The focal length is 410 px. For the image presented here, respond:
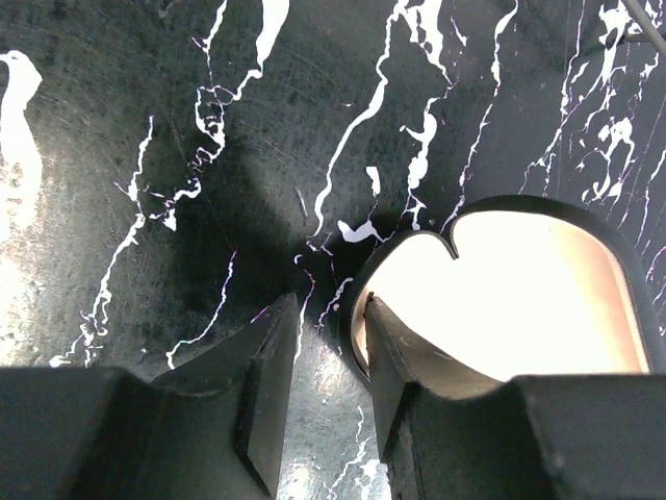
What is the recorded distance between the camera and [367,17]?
0.445ft

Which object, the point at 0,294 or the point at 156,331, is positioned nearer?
the point at 0,294

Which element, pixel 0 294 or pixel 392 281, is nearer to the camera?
pixel 0 294

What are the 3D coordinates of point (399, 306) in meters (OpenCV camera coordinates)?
(0.027, 0.022, 0.169)

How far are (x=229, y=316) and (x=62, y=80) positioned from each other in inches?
3.36

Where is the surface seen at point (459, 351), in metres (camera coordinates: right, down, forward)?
(0.056, 0.044, 0.182)

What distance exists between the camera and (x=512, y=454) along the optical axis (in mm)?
43

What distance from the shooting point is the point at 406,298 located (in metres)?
0.169

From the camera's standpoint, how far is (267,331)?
107mm

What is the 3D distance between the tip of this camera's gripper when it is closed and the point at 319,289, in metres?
0.010

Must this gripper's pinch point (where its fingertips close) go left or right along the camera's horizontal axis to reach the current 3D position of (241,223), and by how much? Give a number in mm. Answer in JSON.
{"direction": "left", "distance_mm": 29}

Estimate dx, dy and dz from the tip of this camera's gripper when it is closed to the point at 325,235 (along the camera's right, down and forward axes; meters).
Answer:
(-0.002, -0.026, 0.002)

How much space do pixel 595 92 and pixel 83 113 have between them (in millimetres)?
210

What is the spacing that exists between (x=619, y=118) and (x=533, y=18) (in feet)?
0.252

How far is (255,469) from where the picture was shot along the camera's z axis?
3.40 inches

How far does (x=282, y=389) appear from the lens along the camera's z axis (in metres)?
0.131

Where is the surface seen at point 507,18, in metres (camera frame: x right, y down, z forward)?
(0.068, -0.093, 0.158)

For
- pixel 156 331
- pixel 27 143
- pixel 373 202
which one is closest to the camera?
pixel 27 143

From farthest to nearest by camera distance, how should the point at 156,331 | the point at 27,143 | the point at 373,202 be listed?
the point at 373,202 > the point at 156,331 > the point at 27,143

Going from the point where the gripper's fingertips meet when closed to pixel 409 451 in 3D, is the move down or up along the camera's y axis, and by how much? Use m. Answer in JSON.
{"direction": "down", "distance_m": 0.019}

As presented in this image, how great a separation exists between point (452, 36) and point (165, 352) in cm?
15.4

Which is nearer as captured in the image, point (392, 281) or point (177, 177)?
point (177, 177)

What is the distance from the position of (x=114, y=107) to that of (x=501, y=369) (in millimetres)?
182

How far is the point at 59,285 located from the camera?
0.393 feet

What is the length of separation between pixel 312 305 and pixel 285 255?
24 mm

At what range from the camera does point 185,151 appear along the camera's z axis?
0.124 metres

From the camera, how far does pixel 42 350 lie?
0.402 ft
